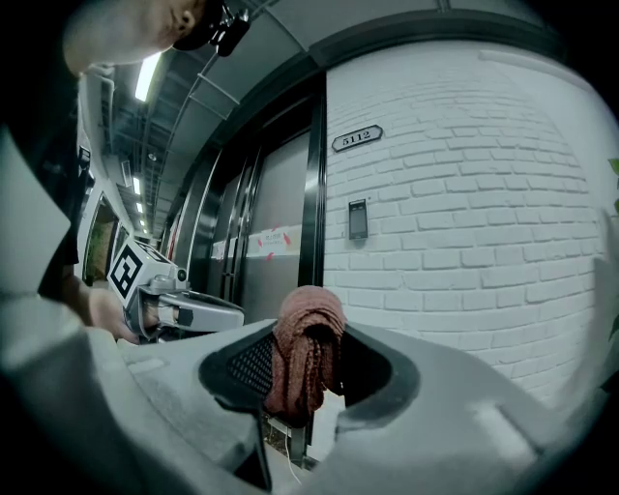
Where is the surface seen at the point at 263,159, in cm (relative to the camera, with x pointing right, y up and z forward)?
(-53.8, 99.7, 145.8)

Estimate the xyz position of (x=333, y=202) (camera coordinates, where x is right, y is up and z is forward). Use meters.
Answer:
(0.098, 0.200, 0.630)

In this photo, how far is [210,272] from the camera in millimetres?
1632

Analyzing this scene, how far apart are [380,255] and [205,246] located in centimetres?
212.7

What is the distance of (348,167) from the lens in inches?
24.49

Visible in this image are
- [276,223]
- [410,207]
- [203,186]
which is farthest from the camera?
[203,186]

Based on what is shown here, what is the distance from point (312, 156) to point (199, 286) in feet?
6.566

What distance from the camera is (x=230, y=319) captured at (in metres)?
0.150

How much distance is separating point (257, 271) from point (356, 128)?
3.801 feet

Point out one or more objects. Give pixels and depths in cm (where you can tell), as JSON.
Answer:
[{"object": "keypad", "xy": [358, 218], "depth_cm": 52.4}, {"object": "cloth", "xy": [305, 353]}]

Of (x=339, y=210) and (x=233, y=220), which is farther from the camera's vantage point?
(x=233, y=220)

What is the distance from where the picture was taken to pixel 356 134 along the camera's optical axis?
62.3cm

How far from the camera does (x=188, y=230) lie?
1.749 meters

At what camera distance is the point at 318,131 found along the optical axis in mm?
738

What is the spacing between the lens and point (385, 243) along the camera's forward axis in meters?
0.479

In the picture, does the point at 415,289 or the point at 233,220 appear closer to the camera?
the point at 415,289

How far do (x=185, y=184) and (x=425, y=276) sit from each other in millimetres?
4229

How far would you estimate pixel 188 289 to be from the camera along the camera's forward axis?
0.179 m
